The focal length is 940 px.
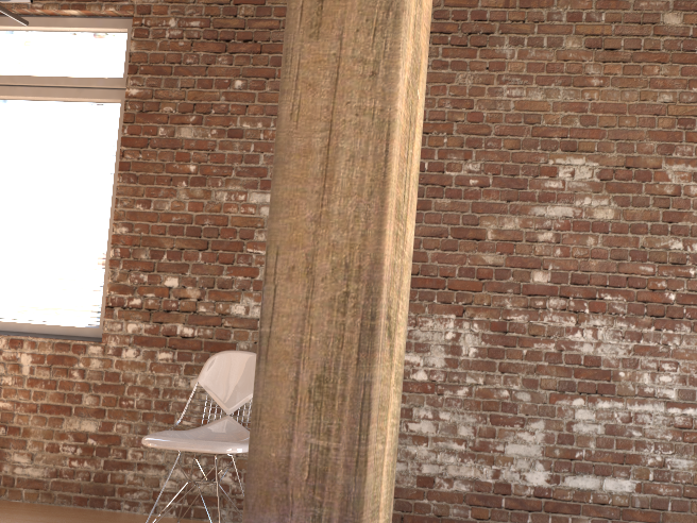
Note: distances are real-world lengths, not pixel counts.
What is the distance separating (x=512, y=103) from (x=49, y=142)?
2614 mm

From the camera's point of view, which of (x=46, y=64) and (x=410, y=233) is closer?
(x=410, y=233)

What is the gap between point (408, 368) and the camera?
476cm

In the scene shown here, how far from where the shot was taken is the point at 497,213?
4.70 meters

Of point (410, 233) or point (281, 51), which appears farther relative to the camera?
point (281, 51)

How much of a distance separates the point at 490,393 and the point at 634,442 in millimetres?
749

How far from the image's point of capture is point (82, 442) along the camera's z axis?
520 centimetres

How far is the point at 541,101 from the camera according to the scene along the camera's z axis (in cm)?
469

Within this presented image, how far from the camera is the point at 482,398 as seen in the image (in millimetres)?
4631

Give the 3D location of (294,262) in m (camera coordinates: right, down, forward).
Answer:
(-0.12, 0.00, 2.18)

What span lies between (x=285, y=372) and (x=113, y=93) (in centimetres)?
366

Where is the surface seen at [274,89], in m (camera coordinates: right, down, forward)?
(-0.38, -0.91, 5.09)

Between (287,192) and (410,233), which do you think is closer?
(287,192)

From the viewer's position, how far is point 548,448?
4513 millimetres

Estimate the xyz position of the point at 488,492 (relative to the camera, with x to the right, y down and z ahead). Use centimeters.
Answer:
(70, 115, 458)

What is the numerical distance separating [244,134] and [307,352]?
123 inches

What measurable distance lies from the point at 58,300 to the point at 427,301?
6.86 ft

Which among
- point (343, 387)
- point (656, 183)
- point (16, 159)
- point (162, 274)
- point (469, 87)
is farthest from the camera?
point (16, 159)

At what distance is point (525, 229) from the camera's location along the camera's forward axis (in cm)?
466

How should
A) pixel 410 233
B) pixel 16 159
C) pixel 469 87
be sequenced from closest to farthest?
pixel 410 233 < pixel 469 87 < pixel 16 159

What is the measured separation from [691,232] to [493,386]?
4.05 feet

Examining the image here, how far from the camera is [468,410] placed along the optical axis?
464 centimetres

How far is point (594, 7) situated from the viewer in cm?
467
